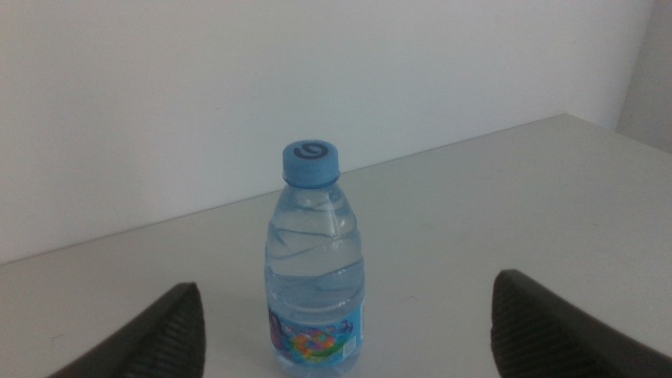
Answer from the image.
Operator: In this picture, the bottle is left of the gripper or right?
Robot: Left.
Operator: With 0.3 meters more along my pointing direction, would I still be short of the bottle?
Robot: No.
